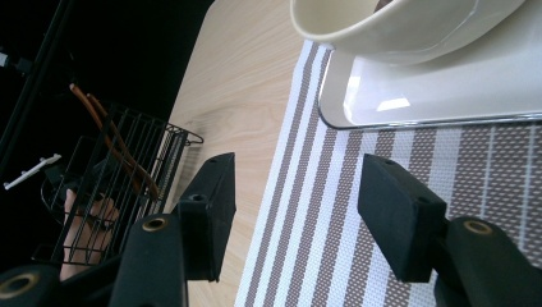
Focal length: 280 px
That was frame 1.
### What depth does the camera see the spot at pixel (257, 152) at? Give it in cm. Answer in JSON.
{"result_cm": 28.0}

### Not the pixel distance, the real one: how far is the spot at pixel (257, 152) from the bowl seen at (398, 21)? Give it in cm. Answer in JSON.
{"result_cm": 19.5}

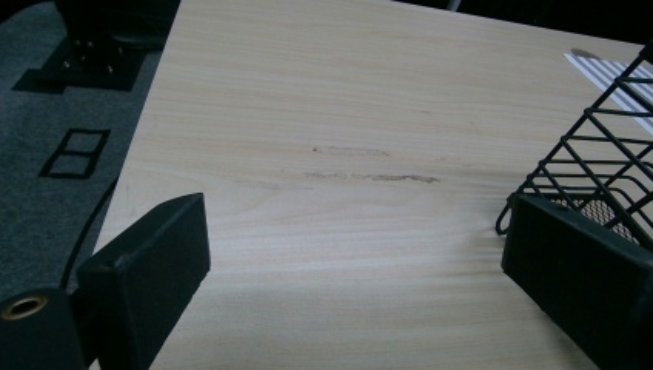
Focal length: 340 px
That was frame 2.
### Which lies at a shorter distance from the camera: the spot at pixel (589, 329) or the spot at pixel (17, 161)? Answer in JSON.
{"result": "spot at pixel (589, 329)"}

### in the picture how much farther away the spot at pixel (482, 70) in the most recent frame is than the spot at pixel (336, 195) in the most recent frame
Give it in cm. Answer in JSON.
{"result_cm": 16.3}

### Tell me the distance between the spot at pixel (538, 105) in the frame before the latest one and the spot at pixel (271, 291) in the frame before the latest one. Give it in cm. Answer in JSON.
{"result_cm": 18.2}

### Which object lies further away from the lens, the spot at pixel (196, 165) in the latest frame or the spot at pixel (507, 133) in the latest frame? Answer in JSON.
{"result": "spot at pixel (507, 133) in the latest frame"}

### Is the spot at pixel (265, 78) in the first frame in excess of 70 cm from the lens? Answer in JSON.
{"result": false}

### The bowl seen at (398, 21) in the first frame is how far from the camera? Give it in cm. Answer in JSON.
{"result_cm": 10.0}

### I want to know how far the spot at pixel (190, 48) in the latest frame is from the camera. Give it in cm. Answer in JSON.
{"result_cm": 29.8}

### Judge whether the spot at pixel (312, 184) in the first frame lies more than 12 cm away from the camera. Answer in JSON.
{"result": true}

